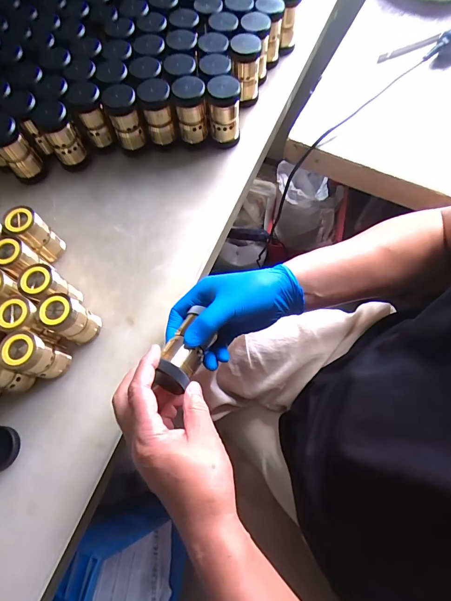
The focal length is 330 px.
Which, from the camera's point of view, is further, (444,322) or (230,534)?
(444,322)

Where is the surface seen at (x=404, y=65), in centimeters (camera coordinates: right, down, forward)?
(30.4, -39.9, 55.9)

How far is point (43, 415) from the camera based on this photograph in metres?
0.370

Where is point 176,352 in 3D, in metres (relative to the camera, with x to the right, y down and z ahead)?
(-0.047, 0.051, 0.320)

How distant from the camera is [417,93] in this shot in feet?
1.870

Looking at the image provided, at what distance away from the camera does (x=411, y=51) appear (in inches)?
21.15

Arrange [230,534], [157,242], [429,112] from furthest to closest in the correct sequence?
[429,112]
[157,242]
[230,534]

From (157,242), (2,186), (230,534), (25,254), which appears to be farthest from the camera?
(2,186)

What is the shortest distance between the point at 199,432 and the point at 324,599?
0.418 meters

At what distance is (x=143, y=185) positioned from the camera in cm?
47.8

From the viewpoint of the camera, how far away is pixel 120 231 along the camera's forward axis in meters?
0.454

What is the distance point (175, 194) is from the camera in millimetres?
471

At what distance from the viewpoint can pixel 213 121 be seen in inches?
18.01

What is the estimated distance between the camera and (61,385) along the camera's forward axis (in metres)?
0.384

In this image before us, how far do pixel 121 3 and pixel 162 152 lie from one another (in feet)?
0.777

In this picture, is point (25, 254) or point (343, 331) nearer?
point (25, 254)

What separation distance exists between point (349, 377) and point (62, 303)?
13.05 inches

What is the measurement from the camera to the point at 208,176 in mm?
491

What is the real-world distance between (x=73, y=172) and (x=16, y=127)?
0.090 m

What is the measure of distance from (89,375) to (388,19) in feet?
2.415

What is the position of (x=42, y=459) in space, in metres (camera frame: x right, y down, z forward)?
(-0.197, 0.172, 0.356)

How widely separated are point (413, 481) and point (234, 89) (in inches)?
17.89

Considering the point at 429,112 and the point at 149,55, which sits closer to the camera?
the point at 149,55
